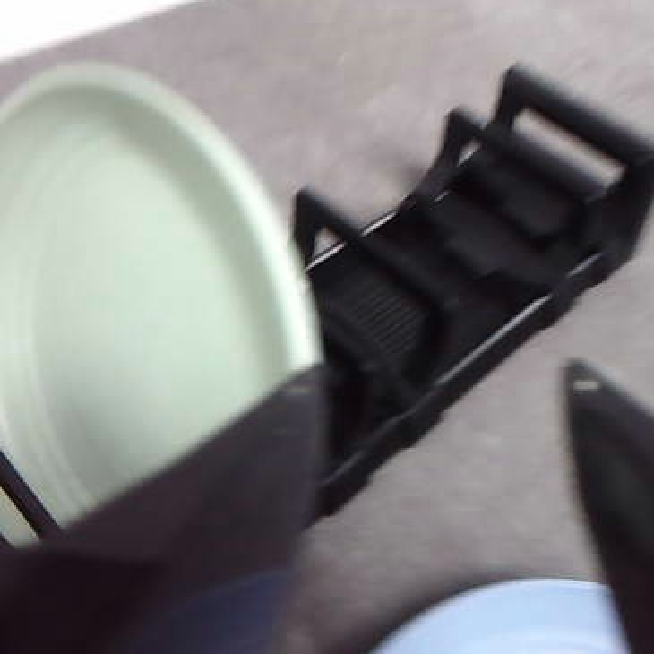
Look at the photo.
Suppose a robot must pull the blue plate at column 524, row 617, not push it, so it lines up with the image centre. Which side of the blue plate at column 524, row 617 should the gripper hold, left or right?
left
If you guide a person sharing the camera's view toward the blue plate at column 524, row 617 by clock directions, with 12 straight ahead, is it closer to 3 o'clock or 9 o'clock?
3 o'clock
